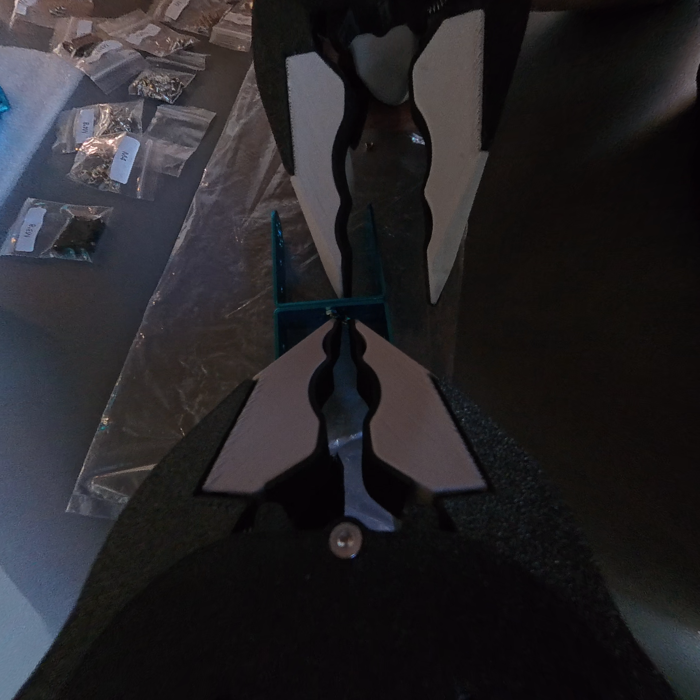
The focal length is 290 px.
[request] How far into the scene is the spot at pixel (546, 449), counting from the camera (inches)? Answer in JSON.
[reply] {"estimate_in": 5.9}
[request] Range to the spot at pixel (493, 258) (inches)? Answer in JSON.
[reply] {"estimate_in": 7.1}
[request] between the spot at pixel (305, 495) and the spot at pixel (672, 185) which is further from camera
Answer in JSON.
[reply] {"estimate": "spot at pixel (672, 185)"}
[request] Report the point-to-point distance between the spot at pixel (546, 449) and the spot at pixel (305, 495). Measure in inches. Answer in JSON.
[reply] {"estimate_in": 5.3}
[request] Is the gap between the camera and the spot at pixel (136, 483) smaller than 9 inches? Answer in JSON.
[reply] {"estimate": true}
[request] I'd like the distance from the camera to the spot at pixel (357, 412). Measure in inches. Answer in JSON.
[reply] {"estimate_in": 6.1}
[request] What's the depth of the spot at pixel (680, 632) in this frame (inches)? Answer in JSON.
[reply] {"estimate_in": 5.0}
